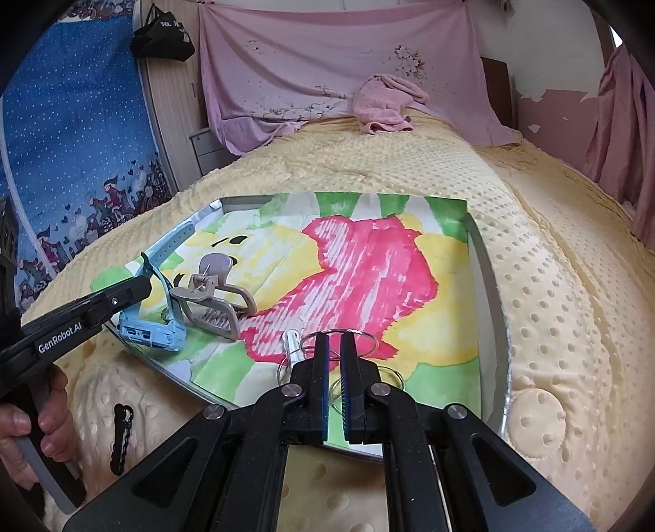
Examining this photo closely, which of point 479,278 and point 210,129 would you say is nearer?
point 479,278

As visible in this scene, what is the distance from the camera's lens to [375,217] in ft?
0.91

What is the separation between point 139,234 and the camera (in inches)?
13.34

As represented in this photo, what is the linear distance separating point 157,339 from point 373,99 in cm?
112.9

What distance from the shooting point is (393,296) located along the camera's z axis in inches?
7.84

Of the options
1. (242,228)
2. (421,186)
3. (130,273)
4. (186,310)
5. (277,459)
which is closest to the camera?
(277,459)

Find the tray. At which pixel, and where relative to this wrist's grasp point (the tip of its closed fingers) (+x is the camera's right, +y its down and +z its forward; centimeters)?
(487,262), offset (12.7, -4.8, 4.5)

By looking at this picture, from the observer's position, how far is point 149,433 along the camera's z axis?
4.32 inches

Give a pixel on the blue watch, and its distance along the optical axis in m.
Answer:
[158, 327], 0.145 m

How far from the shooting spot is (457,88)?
989 millimetres

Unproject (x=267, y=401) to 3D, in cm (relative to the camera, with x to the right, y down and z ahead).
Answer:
(-2.0, 4.0, 7.1)

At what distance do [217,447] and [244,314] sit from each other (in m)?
0.15

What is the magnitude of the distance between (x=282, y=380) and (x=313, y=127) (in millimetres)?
1097

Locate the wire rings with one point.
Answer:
[369, 340]

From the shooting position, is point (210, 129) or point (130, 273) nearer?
point (130, 273)

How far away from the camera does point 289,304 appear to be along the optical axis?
0.20 metres

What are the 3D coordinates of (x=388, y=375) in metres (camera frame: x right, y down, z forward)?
(0.036, 0.061, 0.143)

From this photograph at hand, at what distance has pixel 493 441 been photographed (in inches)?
1.89

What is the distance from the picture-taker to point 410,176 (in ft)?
1.34

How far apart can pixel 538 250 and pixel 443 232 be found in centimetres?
13.2
